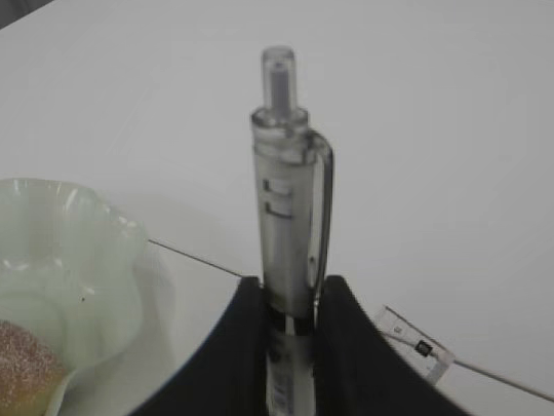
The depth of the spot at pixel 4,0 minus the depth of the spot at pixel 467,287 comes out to 0.91m.
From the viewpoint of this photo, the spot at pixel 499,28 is 0.60m away.
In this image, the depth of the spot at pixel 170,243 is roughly 0.40m.
